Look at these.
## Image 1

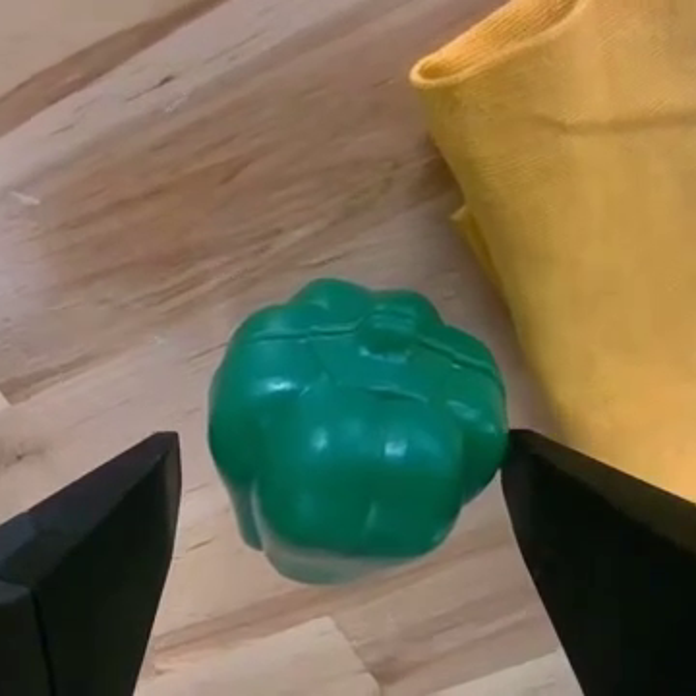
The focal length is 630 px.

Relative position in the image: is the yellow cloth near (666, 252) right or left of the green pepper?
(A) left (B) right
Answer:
(B)
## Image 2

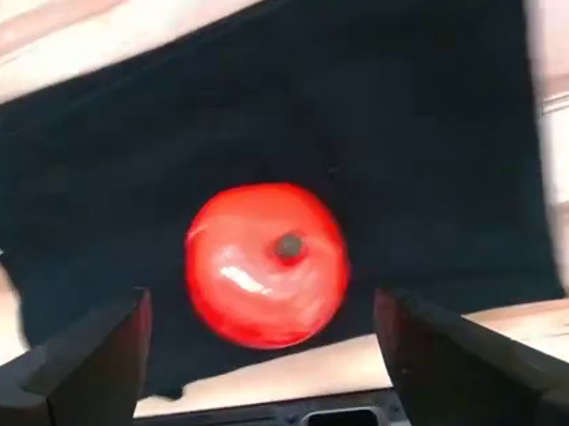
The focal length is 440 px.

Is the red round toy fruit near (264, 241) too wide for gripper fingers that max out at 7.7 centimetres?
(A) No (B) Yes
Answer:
(A)
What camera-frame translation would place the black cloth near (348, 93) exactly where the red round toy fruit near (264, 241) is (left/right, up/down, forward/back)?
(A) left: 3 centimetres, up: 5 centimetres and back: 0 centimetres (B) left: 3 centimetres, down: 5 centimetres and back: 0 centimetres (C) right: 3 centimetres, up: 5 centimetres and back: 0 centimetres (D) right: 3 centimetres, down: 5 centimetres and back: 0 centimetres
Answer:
(B)
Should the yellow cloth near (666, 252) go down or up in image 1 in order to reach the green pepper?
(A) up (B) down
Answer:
(B)
